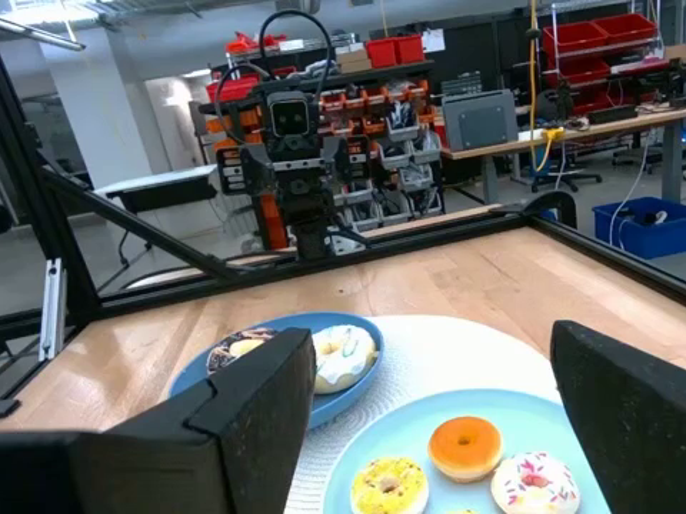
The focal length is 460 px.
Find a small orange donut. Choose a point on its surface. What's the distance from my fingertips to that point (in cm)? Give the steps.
Where the fingertips would meet: pixel (434, 339), depth ≈ 10.9 cm
Small orange donut: pixel (463, 446), depth ≈ 30.6 cm
Ahead = object depth - fingertip depth = 30.6 - 10.9 = 19.7 cm
Right of the fingertips ≈ 3.9 cm
Down from the fingertips ≈ 10.5 cm
Total distance = √(ahead² + right² + down²) = √(19.7² + 3.9² + 10.5²) = 22.7 cm
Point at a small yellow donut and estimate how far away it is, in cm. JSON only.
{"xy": [389, 487], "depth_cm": 28.8}
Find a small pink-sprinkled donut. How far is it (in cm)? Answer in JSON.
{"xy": [532, 483], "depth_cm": 27.2}
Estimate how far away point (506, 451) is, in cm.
31.6
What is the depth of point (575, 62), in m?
3.503
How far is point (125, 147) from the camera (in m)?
4.140
